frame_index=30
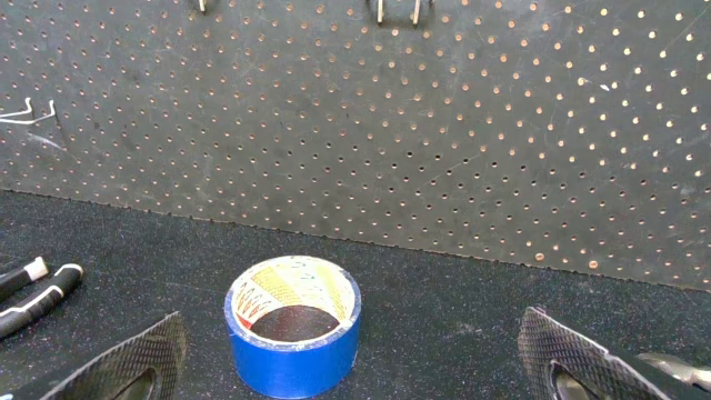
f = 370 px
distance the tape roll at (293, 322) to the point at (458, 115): 8.8 inches.
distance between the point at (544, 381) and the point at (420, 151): 10.7 inches.
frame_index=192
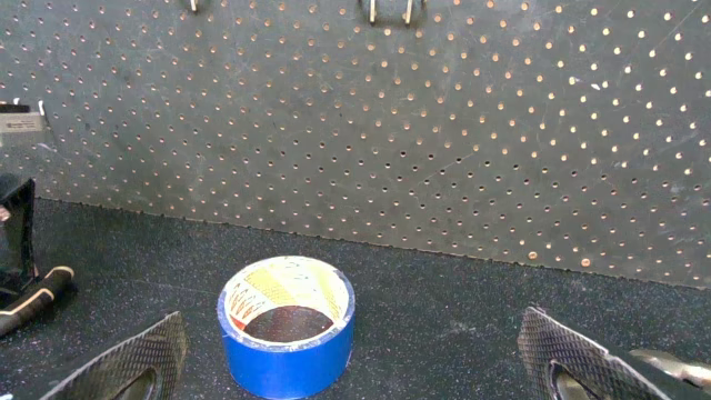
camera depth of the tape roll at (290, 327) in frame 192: 10.9 inches.
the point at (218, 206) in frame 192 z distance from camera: 16.4 inches.
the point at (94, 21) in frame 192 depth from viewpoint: 13.4 inches.
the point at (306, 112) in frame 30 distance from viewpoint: 13.8 inches.
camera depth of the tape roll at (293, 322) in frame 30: 11.0 inches.
